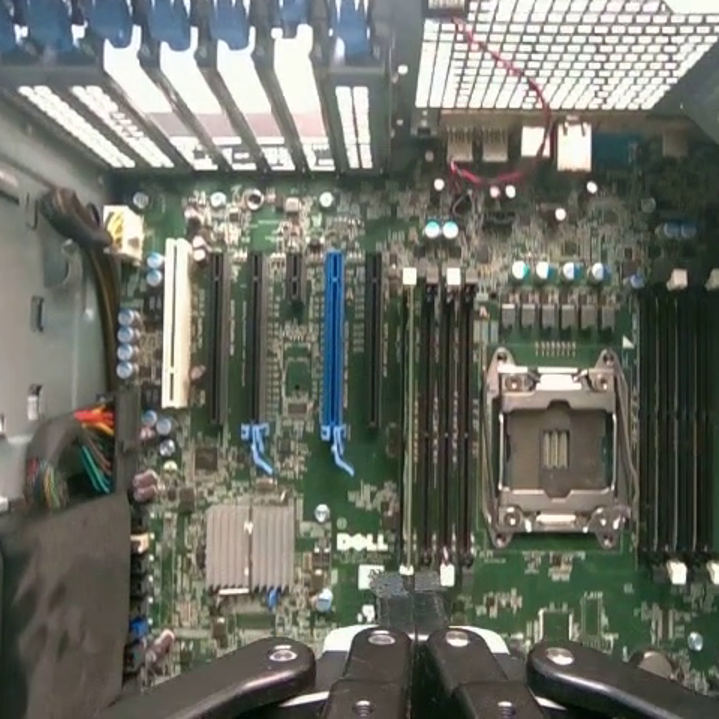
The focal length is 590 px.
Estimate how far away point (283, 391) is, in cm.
31.4
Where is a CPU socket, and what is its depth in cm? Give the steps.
Location: (554, 451)
Opposite edges: (556, 369), (556, 532)
Size in the image = 532 - 369 = 163 px
Physical size ≈ 8.4 cm
Depth = focal length × physical size / size in the image = 590 × 8.4 / 163 = 30.4 cm
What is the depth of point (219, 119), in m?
0.253
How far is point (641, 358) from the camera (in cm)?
31.0
